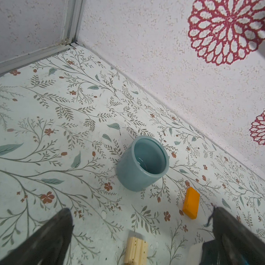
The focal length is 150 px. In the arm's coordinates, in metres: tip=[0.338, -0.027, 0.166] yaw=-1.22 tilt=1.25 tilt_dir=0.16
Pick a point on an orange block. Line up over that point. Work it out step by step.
Orange block: at (191, 203)
Where the gripper would land: (81, 247)
Error right in the image ≈ 0.205 m
Error up in the image ≈ 0.078 m
Image right, in the arm's axes = (cos(yaw), sin(yaw)) = (cos(-1.22), sin(-1.22)) = (0.344, -0.939)
Image up, in the arm's axes = (-sin(yaw), cos(yaw)) = (0.939, 0.344)
Move = error right × image right + error up × image up = 0.205 × (0.344, -0.939) + 0.078 × (0.939, 0.344) = (0.144, -0.166) m
New position = tip + move = (0.338, -0.027) + (0.144, -0.166) = (0.482, -0.193) m
Distance to move = √(0.144² + (-0.166)²) = 0.220 m
Lined up before the move (within 0.02 m)? 0.220 ≥ 0.02, so no
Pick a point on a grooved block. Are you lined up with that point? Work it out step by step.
Grooved block: at (136, 250)
Where the gripper would land: (81, 247)
Error right in the image ≈ 0.075 m
Error up in the image ≈ -0.002 m
Image right, in the arm's axes = (cos(yaw), sin(yaw)) = (cos(-1.22), sin(-1.22)) = (0.344, -0.939)
Image up, in the arm's axes = (-sin(yaw), cos(yaw)) = (0.939, 0.344)
Move = error right × image right + error up × image up = 0.075 × (0.344, -0.939) + (-0.002) × (0.939, 0.344) = (0.024, -0.071) m
New position = tip + move = (0.338, -0.027) + (0.024, -0.071) = (0.362, -0.098) m
Distance to move = √(0.024² + (-0.071)²) = 0.075 m
Lined up (within 0.02 m)? 0.075 ≥ 0.02, so no
